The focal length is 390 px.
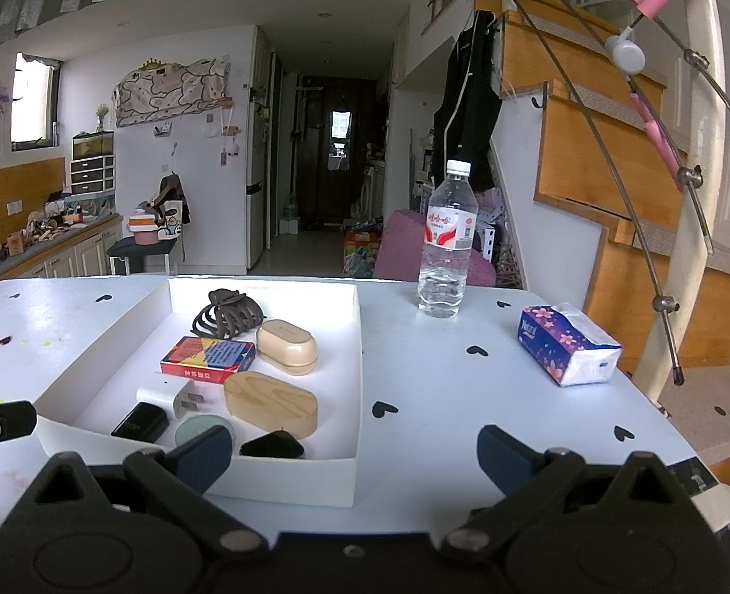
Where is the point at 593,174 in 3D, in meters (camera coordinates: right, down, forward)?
(0.466, -0.262, 0.669)

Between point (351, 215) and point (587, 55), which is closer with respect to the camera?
point (587, 55)

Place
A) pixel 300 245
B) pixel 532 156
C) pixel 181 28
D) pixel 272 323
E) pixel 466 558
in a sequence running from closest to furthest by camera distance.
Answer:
pixel 466 558 → pixel 272 323 → pixel 532 156 → pixel 181 28 → pixel 300 245

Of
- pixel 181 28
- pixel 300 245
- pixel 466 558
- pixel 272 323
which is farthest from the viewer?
pixel 300 245

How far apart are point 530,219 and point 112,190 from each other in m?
2.896

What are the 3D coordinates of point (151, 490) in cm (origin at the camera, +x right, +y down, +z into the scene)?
(-4.3, 3.8, 6.2)

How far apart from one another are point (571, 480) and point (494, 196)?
0.959 m

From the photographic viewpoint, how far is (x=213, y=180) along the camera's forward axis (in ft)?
8.376

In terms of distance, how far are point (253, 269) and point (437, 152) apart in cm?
210.5

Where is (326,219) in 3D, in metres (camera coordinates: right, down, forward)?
(-0.443, -0.895, 4.405)

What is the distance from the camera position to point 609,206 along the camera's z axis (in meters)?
0.694

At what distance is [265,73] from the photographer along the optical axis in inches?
103.81

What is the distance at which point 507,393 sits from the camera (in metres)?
0.372

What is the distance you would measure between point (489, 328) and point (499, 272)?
1.459 feet

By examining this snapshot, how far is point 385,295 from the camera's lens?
0.609 meters

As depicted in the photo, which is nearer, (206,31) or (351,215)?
(206,31)

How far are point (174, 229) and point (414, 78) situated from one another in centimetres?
160.1

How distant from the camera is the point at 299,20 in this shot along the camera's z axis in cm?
215.8

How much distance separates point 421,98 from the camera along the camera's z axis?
94.49 inches

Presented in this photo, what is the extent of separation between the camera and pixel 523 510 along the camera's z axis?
5.9cm

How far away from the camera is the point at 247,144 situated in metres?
2.498

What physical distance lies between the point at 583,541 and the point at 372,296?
55.4 cm

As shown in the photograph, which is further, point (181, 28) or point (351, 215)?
point (351, 215)
